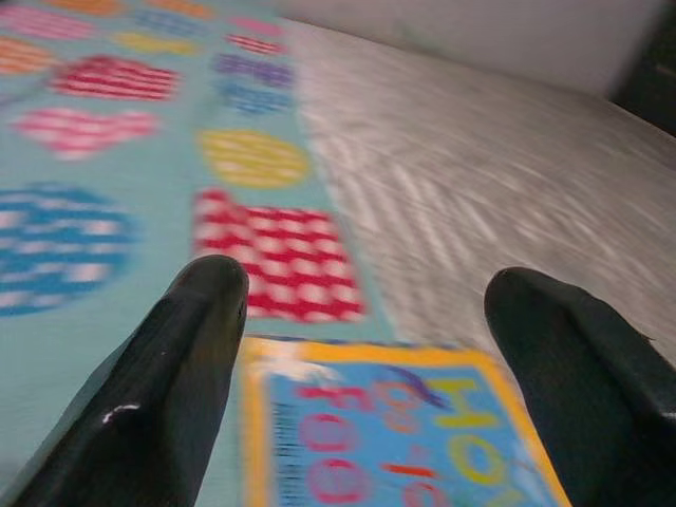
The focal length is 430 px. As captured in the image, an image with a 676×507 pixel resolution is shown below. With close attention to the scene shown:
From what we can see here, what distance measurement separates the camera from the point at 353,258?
1.276 ft

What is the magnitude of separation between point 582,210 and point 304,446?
589 mm

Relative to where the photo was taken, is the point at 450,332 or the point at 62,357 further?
the point at 450,332

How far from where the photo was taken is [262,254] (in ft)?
1.161

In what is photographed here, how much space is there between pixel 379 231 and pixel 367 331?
0.147 m

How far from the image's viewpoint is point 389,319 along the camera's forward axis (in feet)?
1.111

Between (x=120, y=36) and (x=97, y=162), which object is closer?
(x=97, y=162)

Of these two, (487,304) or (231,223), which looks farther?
(231,223)

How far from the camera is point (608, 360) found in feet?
0.211

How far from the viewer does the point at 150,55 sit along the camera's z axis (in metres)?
0.661

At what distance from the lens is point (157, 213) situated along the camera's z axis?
0.355 m

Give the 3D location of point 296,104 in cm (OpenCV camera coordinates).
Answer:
(-7.2, -23.4, 67.5)

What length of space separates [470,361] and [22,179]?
0.381m

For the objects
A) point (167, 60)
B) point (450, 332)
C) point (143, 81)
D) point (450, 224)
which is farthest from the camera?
point (167, 60)

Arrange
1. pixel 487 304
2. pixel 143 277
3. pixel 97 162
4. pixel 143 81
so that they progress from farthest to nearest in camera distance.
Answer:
pixel 143 81, pixel 97 162, pixel 143 277, pixel 487 304

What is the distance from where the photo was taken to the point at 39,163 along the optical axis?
369 mm

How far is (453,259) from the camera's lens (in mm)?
437

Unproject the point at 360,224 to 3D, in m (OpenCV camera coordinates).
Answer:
(0.019, -0.029, 0.443)

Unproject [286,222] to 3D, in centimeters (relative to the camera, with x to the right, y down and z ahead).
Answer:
(-5.2, -2.8, 40.1)

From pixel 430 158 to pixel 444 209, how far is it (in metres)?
0.151

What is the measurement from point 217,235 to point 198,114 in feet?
0.820

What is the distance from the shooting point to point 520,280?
9.2cm

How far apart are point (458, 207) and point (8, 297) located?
45.3 cm
